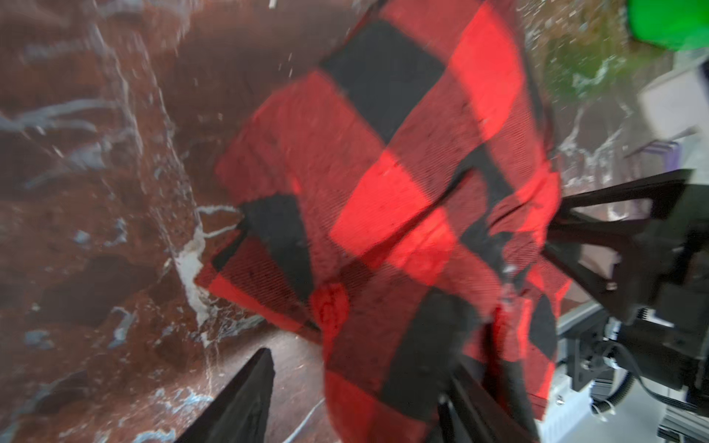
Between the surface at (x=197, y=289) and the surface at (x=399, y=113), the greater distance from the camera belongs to the surface at (x=197, y=289).
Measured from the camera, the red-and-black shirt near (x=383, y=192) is 9 centimetres away.
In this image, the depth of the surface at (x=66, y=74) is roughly 10 centimetres.
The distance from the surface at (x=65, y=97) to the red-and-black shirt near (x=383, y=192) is 13 centimetres.
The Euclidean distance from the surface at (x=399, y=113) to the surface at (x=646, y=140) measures 53 centimetres.
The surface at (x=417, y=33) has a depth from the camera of 9 centimetres.
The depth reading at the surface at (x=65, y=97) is 10 centimetres.
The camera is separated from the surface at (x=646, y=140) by 38 centimetres.
